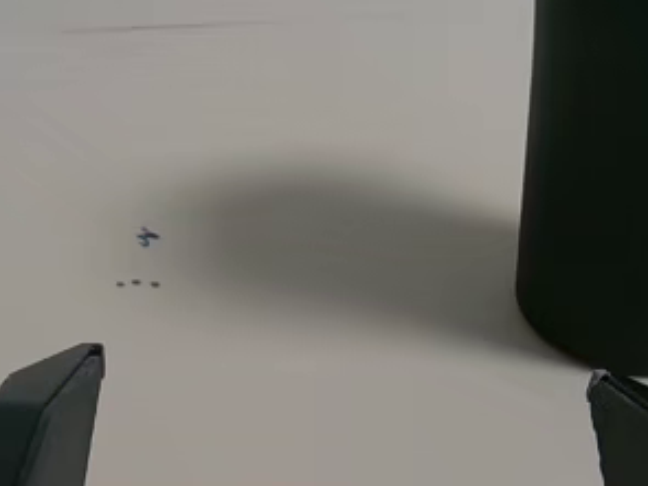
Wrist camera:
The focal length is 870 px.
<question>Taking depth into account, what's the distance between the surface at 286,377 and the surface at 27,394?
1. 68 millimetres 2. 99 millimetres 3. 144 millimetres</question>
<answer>3.</answer>
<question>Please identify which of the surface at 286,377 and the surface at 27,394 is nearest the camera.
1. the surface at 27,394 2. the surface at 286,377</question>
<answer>1.</answer>
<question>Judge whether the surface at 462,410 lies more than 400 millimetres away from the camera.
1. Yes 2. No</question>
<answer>2.</answer>
